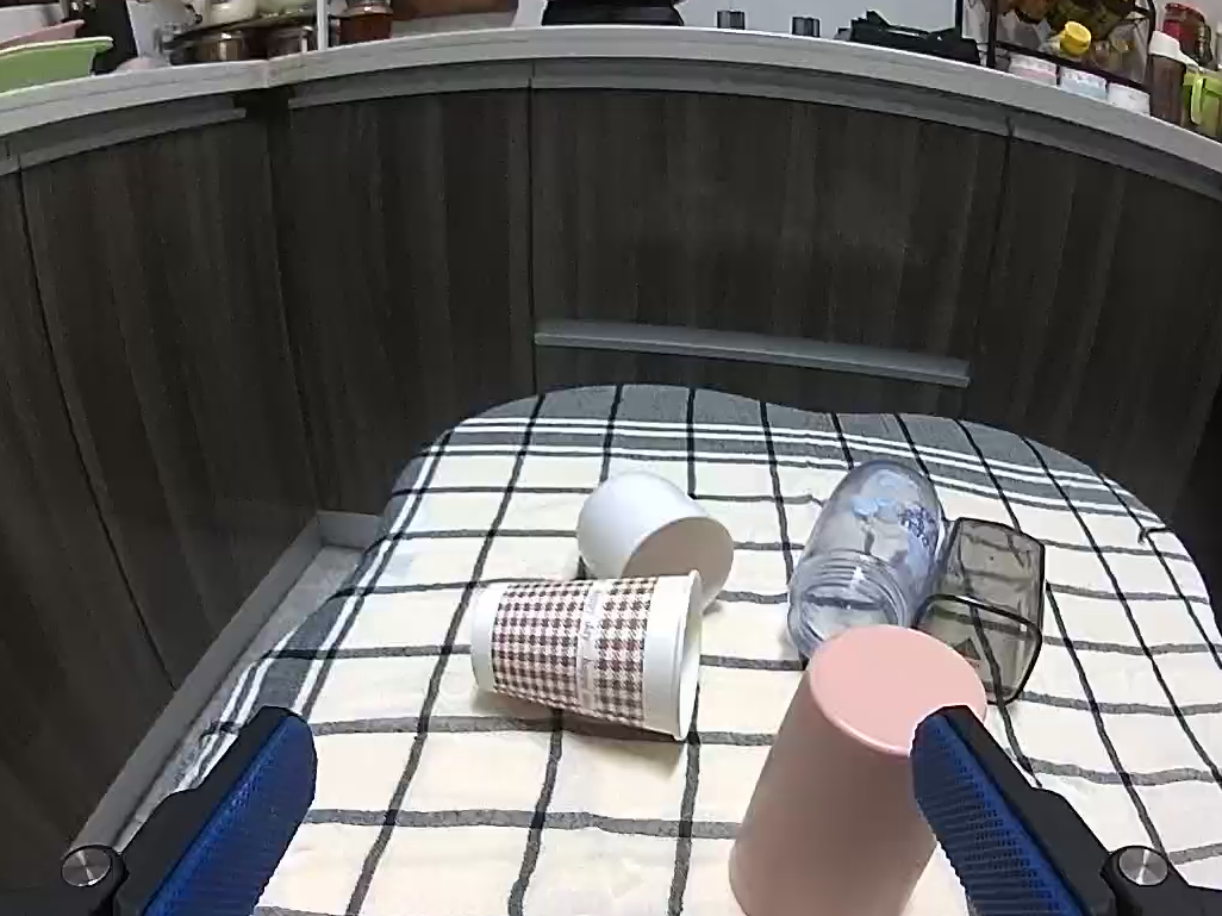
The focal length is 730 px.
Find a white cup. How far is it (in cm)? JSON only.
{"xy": [653, 533], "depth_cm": 34.8}
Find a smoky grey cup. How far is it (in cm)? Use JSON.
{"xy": [986, 604], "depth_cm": 31.5}
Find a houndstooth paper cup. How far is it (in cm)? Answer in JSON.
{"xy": [587, 658], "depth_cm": 29.4}
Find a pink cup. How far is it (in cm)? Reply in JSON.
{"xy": [849, 789], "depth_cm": 19.0}
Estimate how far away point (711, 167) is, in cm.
81.6
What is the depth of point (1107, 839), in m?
0.253
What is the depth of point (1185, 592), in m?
0.402
